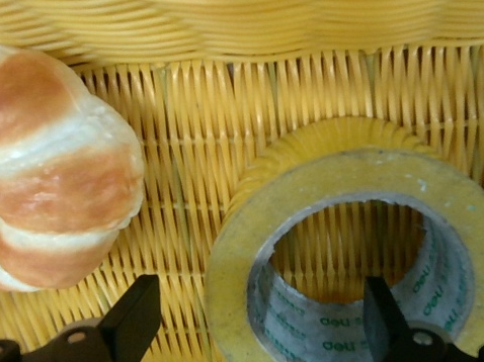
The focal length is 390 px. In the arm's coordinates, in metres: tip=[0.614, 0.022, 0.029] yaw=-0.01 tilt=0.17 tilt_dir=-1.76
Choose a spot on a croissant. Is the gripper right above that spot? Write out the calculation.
Croissant: at (46, 177)
Spot straight below the gripper: (261, 303)
Gap right in the picture ≈ -0.067 m
Gap up in the picture ≈ 0.063 m
Picture right, in the arm's axes = (cos(yaw), sin(yaw)) = (cos(-0.01), sin(-0.01)) = (1.000, -0.010)
Picture up, in the arm's axes = (-sin(yaw), cos(yaw)) = (0.010, 1.000)
Move = gap right · picture right + gap up · picture up = -0.067 · (1.000, -0.010) + 0.063 · (0.010, 1.000) = (-0.066, 0.064) m
New position = tip + move = (0.614, 0.022) + (-0.066, 0.064) = (0.548, 0.086) m
Distance to move = √((-0.066)² + 0.064²) = 0.092 m
Lined up (within 0.02 m)? 0.092 ≥ 0.02, so no
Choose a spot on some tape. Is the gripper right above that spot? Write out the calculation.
Tape: at (365, 253)
Spot straight below the gripper: (261, 303)
Gap right in the picture ≈ 0.048 m
Gap up in the picture ≈ 0.007 m
Picture right, in the arm's axes = (cos(yaw), sin(yaw)) = (cos(-0.01), sin(-0.01)) = (1.000, -0.010)
Picture up, in the arm's axes = (-sin(yaw), cos(yaw)) = (0.010, 1.000)
Move = gap right · picture right + gap up · picture up = 0.048 · (1.000, -0.010) + 0.007 · (0.010, 1.000) = (0.048, 0.007) m
New position = tip + move = (0.614, 0.022) + (0.048, 0.007) = (0.662, 0.029) m
Distance to move = √(0.048² + 0.007²) = 0.049 m
Lined up (within 0.02 m)? 0.049 ≥ 0.02, so no
